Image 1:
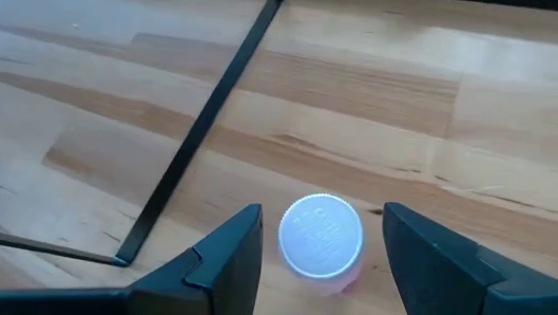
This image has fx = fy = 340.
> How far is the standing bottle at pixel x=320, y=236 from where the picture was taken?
~10.6 centimeters
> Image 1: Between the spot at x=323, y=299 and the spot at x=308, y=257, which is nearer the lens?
the spot at x=308, y=257
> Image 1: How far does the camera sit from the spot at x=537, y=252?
~14.3 centimeters
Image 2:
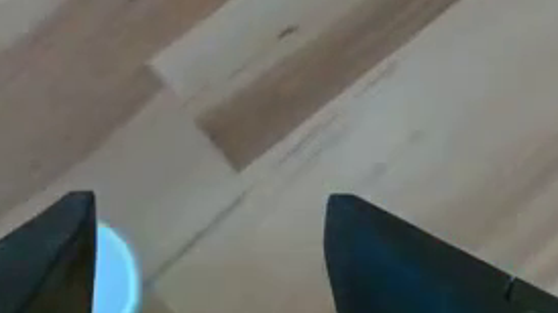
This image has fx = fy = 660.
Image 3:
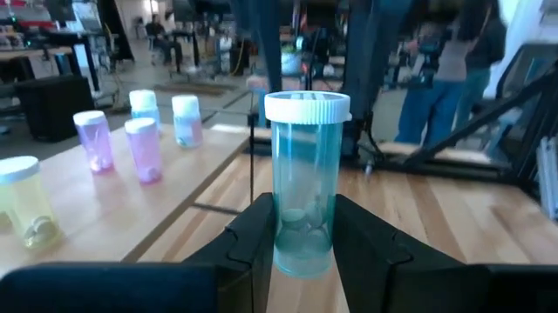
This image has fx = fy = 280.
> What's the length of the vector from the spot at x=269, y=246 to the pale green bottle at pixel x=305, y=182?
~2.2 centimeters
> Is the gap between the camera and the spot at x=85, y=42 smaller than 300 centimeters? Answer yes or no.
no
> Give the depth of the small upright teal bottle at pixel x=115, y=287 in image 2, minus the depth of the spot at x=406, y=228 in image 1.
9.5 centimeters
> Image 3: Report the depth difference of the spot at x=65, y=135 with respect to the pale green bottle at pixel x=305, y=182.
~274.5 centimeters
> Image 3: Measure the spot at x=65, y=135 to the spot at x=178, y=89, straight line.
~222.1 centimeters
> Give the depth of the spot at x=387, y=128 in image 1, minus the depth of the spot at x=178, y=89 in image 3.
-460.3 centimeters
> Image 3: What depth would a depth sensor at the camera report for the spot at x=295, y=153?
~8.7 centimeters
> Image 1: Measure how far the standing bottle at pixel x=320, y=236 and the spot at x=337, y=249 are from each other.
~0.7 centimeters
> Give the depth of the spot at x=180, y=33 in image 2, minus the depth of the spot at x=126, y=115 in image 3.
-328.5 centimeters
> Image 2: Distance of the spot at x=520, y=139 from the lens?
~21.1 centimeters
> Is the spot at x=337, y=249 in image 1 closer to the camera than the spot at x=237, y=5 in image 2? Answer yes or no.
yes
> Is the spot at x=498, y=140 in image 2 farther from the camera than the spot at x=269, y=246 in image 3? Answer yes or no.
yes
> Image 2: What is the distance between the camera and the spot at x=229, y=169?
~19.3 centimeters
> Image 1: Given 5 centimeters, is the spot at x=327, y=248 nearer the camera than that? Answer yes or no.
no
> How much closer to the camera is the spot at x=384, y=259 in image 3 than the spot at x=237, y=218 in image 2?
12.8 centimeters
